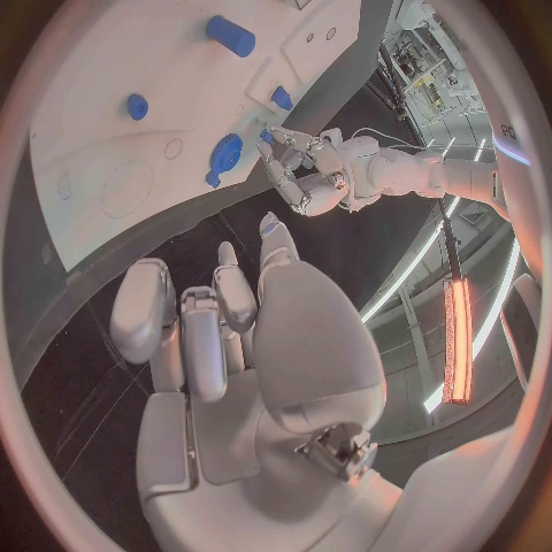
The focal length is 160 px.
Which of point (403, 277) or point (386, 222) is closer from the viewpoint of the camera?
point (386, 222)

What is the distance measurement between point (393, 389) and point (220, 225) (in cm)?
299.3

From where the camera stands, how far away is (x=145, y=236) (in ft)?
0.659

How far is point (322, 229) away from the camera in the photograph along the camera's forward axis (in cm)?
105.3

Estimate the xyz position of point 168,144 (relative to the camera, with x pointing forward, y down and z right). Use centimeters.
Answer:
(12.2, -11.4, -11.0)

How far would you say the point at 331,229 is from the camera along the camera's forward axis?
1048 mm

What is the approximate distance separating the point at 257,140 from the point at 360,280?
3.836 ft

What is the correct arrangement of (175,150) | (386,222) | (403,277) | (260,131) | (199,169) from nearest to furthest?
(175,150)
(199,169)
(260,131)
(386,222)
(403,277)

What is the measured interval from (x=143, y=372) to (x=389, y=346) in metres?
3.017

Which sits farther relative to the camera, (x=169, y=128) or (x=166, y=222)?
(x=166, y=222)

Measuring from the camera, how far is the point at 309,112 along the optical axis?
1.056 feet

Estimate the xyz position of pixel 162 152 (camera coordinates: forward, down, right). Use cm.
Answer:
(12.3, -10.8, -11.7)

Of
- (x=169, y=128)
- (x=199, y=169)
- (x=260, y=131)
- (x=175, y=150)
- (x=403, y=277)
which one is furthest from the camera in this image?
(x=403, y=277)

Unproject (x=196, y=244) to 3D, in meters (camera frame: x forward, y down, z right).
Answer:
(0.722, -0.128, -0.375)

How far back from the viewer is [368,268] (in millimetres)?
1101

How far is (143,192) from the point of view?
0.137 metres

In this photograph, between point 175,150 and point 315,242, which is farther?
point 315,242

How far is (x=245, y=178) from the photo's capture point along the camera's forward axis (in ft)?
1.244

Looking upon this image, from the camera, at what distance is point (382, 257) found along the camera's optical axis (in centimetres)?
106.7

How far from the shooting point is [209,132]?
0.161m

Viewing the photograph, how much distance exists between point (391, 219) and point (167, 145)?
4.568ft

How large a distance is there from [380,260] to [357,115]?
2.868 ft

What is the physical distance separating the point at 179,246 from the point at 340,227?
3.377 feet
